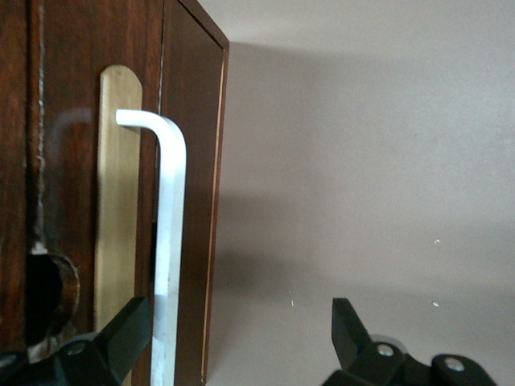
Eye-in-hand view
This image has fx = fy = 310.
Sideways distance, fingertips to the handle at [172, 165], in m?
0.029 meters left, approximately.

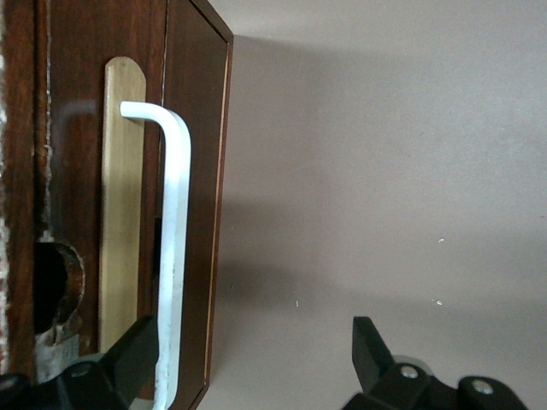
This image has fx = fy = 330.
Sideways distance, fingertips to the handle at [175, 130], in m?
0.035 meters left, approximately.

